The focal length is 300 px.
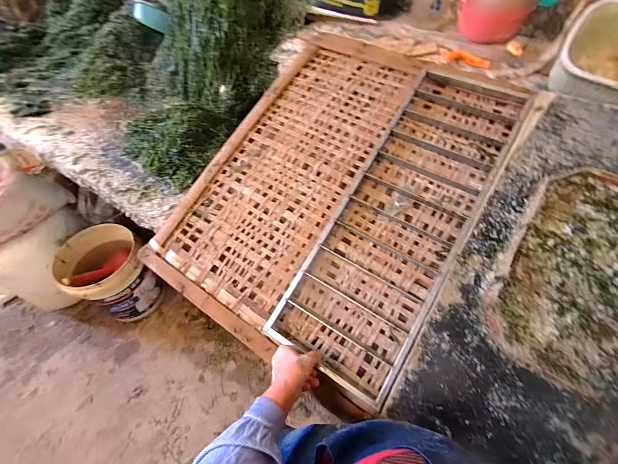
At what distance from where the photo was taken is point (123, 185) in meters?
0.903

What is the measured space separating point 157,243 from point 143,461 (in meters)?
0.932

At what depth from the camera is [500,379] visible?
1.590ft

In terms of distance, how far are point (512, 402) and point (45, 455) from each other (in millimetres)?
1558

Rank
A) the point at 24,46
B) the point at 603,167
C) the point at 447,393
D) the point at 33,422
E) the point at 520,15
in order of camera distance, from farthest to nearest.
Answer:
the point at 24,46, the point at 33,422, the point at 520,15, the point at 603,167, the point at 447,393

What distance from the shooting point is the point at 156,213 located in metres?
0.828

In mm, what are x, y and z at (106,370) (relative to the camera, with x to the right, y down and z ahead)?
(-873, 596, 1301)

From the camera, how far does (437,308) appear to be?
536mm

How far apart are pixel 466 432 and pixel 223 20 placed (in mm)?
1241

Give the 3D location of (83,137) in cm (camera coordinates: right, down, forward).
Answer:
(-80.2, -33.7, 107.1)

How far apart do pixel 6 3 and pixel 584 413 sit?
2.823 meters

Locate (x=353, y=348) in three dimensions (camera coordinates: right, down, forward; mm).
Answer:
(84, 220, 569)

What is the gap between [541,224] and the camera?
55.3 centimetres

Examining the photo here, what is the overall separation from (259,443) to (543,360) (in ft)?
1.432

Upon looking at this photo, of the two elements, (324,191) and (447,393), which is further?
(324,191)

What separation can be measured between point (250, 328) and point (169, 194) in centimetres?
49.6

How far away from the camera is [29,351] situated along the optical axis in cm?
135.6

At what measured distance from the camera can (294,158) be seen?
2.415 ft

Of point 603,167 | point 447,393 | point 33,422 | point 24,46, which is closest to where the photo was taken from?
point 447,393

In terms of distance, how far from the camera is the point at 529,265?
20.80 inches

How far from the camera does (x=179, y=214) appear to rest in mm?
752

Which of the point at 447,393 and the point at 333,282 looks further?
the point at 333,282

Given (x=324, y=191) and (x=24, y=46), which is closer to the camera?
(x=324, y=191)
